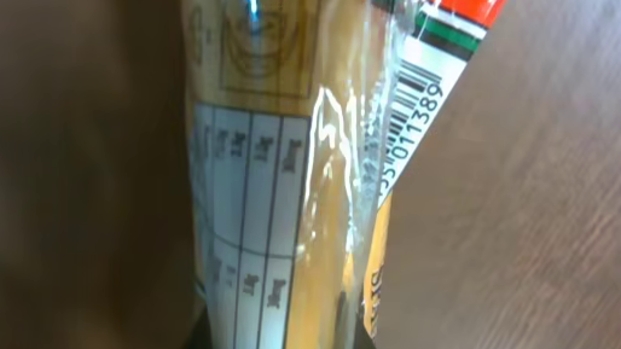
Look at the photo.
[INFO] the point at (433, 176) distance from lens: 14.1 centimeters
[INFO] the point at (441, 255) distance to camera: 15.2 centimeters
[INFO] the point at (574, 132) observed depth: 13.0 centimeters
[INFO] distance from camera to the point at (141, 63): 13.6 centimeters
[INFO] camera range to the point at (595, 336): 15.7 centimeters
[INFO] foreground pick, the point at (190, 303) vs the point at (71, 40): the point at (71, 40)
